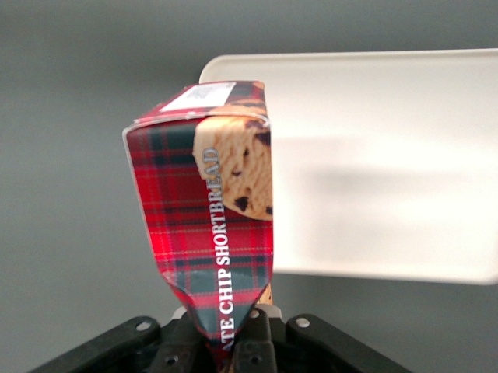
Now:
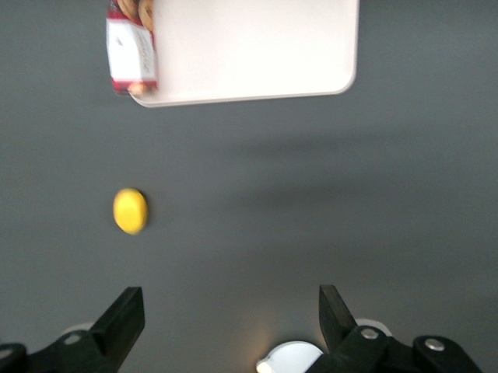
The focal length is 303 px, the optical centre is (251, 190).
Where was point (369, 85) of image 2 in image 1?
out of view
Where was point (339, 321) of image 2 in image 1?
on the gripper
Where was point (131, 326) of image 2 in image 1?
on the gripper
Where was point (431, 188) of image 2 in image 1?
out of view
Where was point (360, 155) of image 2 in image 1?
[482, 340]
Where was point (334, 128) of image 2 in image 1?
[445, 300]
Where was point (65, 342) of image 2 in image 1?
on the gripper
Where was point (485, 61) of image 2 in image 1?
out of view
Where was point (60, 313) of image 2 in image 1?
out of view
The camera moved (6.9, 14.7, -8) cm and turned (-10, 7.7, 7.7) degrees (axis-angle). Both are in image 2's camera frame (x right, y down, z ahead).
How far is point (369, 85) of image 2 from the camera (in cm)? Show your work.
Match in image 1: out of view, so can't triangulate
Depth: about 50.0 cm
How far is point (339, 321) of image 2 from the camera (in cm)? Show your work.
Match in image 1: it moves with the camera, so can't triangulate
Depth: about 11.4 cm
